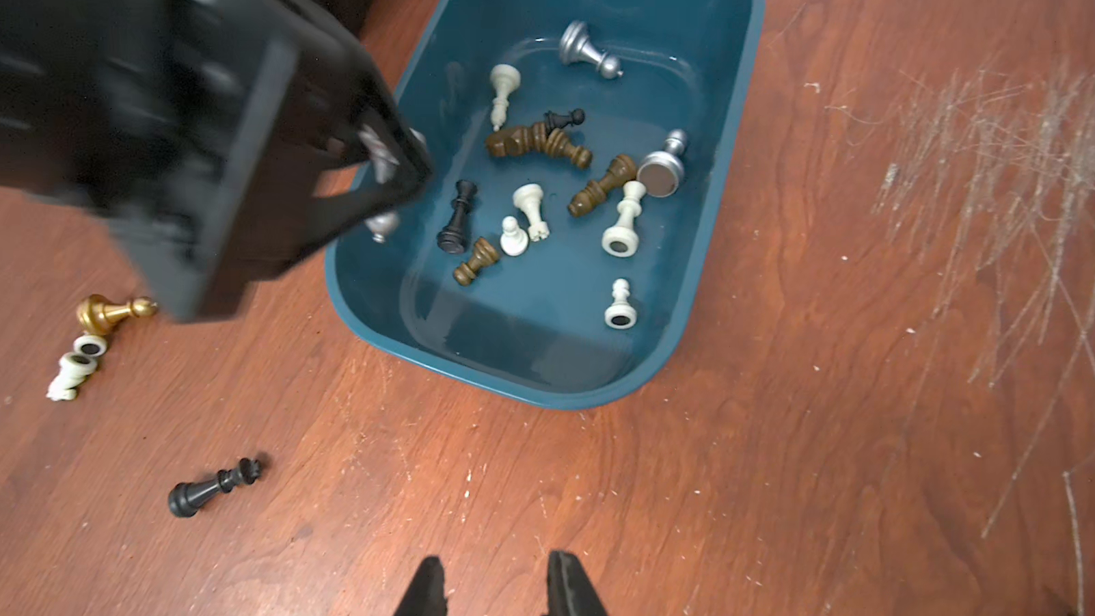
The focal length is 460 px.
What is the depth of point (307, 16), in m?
0.102
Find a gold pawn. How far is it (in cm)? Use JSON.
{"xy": [112, 313], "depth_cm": 29.4}
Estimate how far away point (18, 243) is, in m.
0.343
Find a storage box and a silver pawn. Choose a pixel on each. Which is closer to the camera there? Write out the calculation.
Storage box: at (508, 387), depth: about 17.9 cm
Silver pawn: at (588, 51), depth: about 28.9 cm
Depths: 17.9 < 28.9
Answer: storage box
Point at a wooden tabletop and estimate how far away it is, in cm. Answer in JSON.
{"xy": [791, 487], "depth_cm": 21.0}
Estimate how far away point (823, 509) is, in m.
0.205
